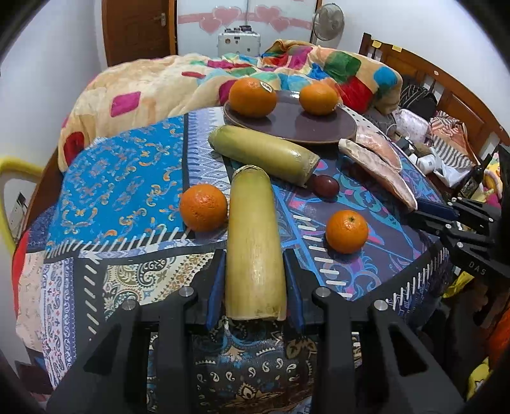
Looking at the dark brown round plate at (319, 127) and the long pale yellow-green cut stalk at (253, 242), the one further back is the dark brown round plate.
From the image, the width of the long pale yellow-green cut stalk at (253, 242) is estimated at 1.3 inches.
